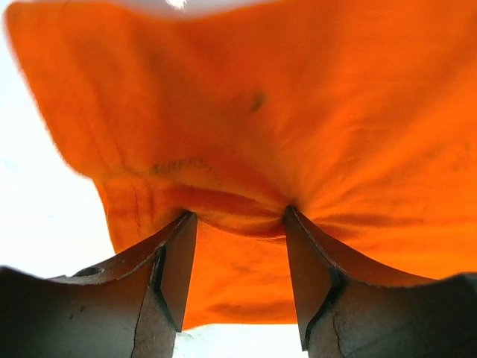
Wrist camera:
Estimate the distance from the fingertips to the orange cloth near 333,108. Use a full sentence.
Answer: The orange cloth near 333,108 sits 7.0 cm from the gripper's fingertips.
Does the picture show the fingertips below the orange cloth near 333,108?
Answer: Yes.
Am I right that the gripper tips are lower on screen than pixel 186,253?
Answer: No.
